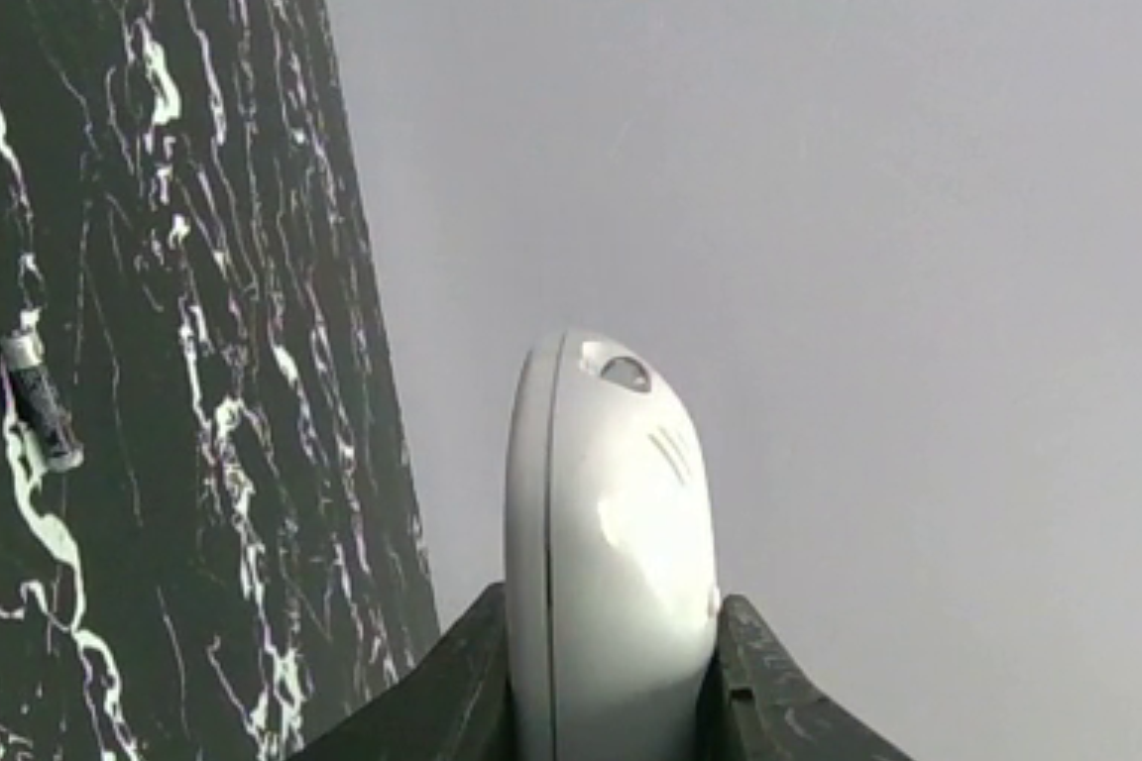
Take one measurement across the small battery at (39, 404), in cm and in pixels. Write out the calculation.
Actual size ≈ 4.3 cm
Opposite edges: (12, 333), (66, 472)
Size in the image = √((66 − 12)² + (472 − 333)²) = 149 px
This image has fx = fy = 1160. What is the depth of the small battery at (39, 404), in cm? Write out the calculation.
Distance from the camera = focal length × actual size ÷ size in the image = 1160 × 4.3 ÷ 149 = 33.5 cm
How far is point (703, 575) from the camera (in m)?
0.11
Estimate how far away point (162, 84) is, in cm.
47.2
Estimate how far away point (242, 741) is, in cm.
44.6
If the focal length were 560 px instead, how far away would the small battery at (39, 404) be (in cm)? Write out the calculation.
Distance from the camera = focal length × actual size ÷ size in the image = 560 × 4.3 ÷ 149 = 16.2 cm
